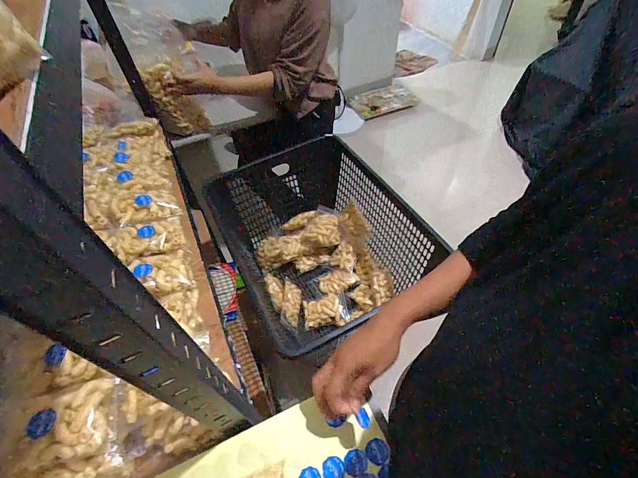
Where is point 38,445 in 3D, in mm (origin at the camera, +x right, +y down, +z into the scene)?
(-304, 224, 362)

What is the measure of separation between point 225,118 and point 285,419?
0.90 meters

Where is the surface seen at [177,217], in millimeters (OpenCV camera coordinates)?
(-265, -41, 625)

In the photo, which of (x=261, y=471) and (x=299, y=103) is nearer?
(x=261, y=471)

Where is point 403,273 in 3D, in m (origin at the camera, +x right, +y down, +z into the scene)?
(0.218, 0.089, 0.861)

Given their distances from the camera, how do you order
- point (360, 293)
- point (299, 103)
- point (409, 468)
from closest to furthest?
point (409, 468), point (360, 293), point (299, 103)

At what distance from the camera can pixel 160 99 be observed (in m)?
0.90

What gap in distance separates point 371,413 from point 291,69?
2.647 feet

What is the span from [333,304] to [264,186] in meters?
0.41

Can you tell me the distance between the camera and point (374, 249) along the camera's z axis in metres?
0.94

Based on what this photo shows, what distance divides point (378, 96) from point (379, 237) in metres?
1.31

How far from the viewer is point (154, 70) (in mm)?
837

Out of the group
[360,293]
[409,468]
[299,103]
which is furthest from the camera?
[299,103]

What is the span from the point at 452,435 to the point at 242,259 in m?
0.72

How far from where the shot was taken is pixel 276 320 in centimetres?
86.7

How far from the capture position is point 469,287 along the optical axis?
0.42m

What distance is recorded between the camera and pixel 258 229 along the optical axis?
3.250 ft

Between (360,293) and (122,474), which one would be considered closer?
(122,474)

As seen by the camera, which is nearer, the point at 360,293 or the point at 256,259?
the point at 360,293

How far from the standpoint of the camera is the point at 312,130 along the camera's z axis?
1154 mm

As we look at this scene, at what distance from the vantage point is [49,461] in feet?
1.19

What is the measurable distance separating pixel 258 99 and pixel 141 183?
48.5 cm

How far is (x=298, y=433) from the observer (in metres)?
0.43
